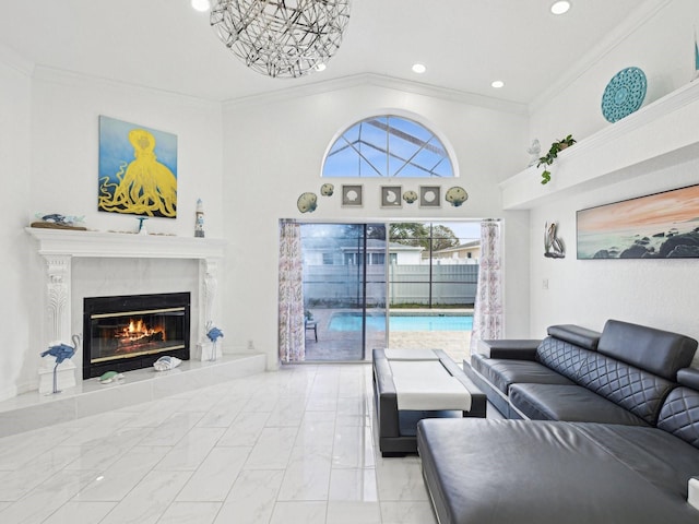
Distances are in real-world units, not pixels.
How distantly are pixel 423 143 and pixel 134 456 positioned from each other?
15.6 ft

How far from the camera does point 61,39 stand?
332 cm

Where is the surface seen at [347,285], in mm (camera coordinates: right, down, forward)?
(-24, 340, 5254)

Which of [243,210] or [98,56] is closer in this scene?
[98,56]

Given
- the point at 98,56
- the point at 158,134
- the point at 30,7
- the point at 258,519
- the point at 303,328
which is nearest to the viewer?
the point at 258,519

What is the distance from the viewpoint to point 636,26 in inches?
120

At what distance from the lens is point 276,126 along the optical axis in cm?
493

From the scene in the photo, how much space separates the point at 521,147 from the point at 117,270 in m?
5.29

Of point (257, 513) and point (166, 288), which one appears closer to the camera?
point (257, 513)

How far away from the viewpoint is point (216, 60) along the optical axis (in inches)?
156

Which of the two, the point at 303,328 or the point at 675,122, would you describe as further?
the point at 303,328

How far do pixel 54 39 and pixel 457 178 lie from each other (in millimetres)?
4549

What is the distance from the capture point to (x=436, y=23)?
3.54 metres

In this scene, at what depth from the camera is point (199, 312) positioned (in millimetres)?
4699

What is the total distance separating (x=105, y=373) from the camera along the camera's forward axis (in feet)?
12.5

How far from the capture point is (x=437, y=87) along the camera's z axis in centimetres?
487

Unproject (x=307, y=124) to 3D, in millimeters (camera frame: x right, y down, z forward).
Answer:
(-573, -1866, 4934)

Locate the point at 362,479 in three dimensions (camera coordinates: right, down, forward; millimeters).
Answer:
(84, 1450, 2412)

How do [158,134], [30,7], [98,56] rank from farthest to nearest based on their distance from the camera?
[158,134] → [98,56] → [30,7]

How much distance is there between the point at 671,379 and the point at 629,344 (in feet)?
1.36

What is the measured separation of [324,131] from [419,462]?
4059 mm

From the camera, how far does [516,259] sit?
4914 mm

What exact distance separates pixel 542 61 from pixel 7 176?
5.40 metres
